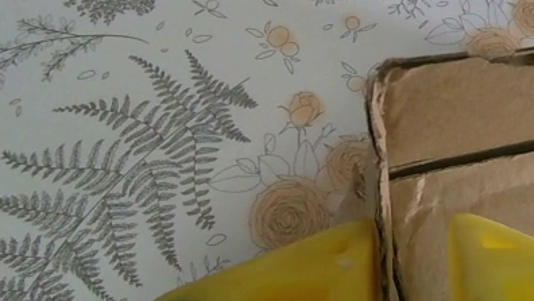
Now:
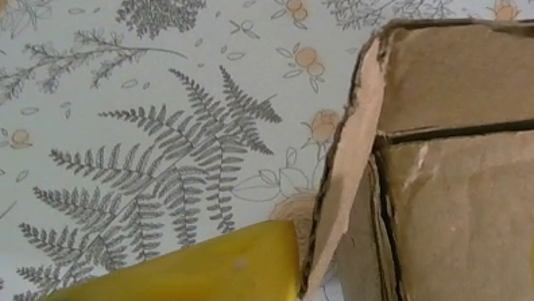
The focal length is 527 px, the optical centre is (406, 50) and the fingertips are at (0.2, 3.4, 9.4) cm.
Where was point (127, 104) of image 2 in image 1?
[85, 97]
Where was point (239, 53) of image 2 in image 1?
[205, 35]
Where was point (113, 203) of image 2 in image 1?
[79, 205]
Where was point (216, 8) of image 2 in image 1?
out of view
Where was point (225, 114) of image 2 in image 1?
[196, 101]
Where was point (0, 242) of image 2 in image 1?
out of view
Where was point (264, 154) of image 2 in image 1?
[241, 142]
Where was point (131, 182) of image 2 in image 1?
[97, 181]
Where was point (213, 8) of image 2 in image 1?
out of view
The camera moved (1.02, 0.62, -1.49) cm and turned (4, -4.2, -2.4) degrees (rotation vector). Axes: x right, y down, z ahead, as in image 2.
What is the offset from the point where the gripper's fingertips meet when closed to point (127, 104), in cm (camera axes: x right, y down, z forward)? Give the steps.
In image 1: (85, 97)
Lens distortion: small
With the camera's turn undone = (85, 97) rotated by (-4, 4.2, 2.4) degrees = (131, 119)
Parallax in y = 119 − 104 = 15 px
Pixels from centre = 119 − 50 = 69 px
Depth = (focal length × move down − pixels from centre × move ahead) ÷ parallax = (527 × 0.62 − 69 × (-1.49)) ÷ 15 = (326.74 − (-102.81)) ÷ 15 = 429.55 ÷ 15 = 28.6 cm
Right of the camera = (x − centre x) × depth ÷ focal length = (127 − 406) × 28.6 ÷ 527 = -15.1 cm
Down from the camera = (y − centre y) × depth ÷ focal length = (104 − 50) × 28.6 ÷ 527 = 2.9 cm
From the fingertips = (right, down, depth) − fingertips = (-15.1, 2.9, 28.6) − (0.2, 3.4, 9.4) = (-15.3, -0.5, 19.2) cm
If I closed now, would that point be between the fingertips? no
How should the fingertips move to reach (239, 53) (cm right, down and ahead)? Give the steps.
In image 1: (205, 35)
Lens distortion: small
With the camera's turn undone = (205, 35) rotated by (-4, 4.2, 2.4) degrees = (248, 64)
Parallax in y = 64 − 53 = 11 px
Pixels from centre = 64 − 50 = 14 px
Depth = (focal length × move down − pixels from centre × move ahead) ÷ parallax = (527 × 0.62 − 14 × (-1.49)) ÷ 11 = (326.74 − (-20.86)) ÷ 11 = 347.6 ÷ 11 = 31.6 cm
Right of the camera = (x − centre x) × depth ÷ focal length = (239 − 406) × 31.6 ÷ 527 = -10.0 cm
Down from the camera = (y − centre y) × depth ÷ focal length = (53 − 50) × 31.6 ÷ 527 = 0.2 cm
From the fingertips = (right, down, depth) − fingertips = (-10.0, 0.2, 31.6) − (0.2, 3.4, 9.4) = (-10.2, -3.2, 22.2) cm
If I closed now, would that point be between the fingertips? no
